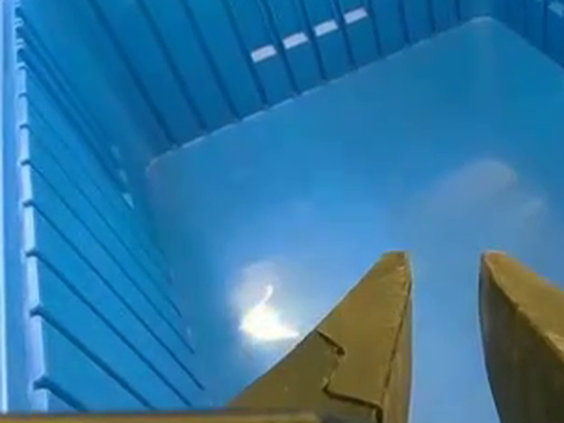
Measured from the camera, point x=392, y=269 is 96 mm away.
Out of point x=188, y=102 and point x=516, y=247, the one further from the camera is point x=188, y=102.
Between point x=409, y=82 and point x=88, y=329, the one more in the foreground is point x=88, y=329.
distance from point x=188, y=102 to point x=184, y=180 is roughly 74 mm
